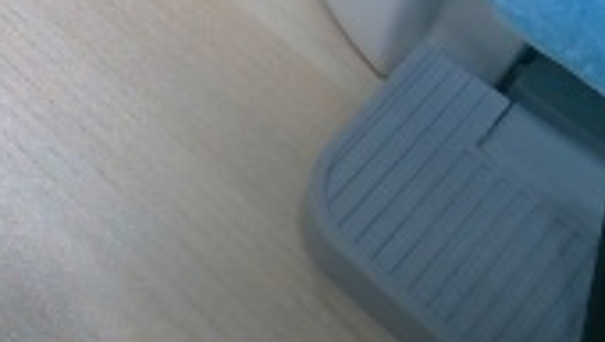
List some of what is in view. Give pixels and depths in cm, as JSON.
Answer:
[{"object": "grey pedal", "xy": [446, 240], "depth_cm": 11.5}]

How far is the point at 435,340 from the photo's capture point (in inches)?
4.34

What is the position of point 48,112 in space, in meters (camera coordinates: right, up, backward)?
(-0.042, 0.010, -0.123)

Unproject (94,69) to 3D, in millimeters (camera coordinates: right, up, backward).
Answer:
(-36, 17, -130)

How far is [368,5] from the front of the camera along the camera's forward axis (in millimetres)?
132

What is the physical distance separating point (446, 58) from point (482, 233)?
29mm

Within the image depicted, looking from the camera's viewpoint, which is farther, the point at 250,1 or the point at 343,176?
the point at 250,1

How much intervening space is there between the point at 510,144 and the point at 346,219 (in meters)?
0.029

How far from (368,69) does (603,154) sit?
43mm

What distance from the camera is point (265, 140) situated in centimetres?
13.1

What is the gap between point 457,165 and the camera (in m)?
0.120

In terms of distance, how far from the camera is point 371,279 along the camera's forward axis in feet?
0.365

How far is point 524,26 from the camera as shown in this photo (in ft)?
0.334

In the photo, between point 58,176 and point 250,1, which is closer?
point 58,176

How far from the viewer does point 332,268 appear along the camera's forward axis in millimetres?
117

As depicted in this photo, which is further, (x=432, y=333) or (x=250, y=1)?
(x=250, y=1)

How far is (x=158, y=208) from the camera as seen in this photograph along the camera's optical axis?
0.119 metres

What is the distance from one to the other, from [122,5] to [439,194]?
66mm
